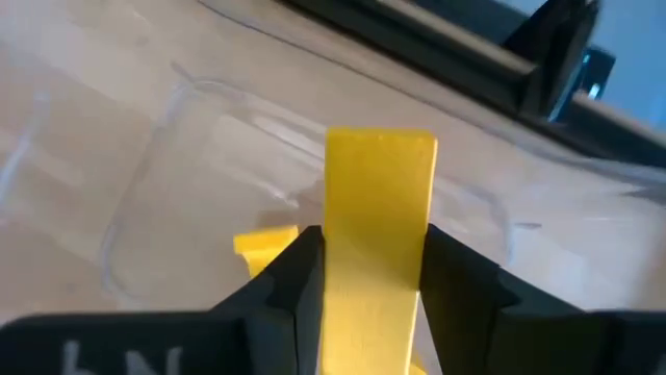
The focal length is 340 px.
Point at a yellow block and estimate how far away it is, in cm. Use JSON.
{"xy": [380, 160], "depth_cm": 8.3}
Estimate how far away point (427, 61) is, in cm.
19.5
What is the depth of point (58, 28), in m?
0.199
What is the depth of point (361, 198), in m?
0.085
